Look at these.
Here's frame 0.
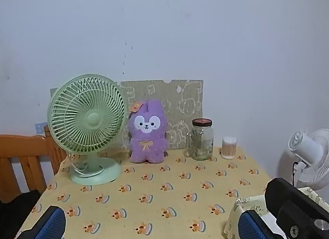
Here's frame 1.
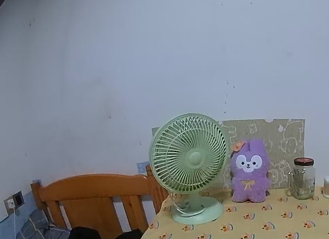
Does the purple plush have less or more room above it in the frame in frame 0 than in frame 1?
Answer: less
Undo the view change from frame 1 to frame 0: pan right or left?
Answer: left
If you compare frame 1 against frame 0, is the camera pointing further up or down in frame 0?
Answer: down
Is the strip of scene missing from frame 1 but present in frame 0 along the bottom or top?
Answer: bottom
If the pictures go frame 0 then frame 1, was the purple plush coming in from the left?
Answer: yes
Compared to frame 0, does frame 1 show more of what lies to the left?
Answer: yes
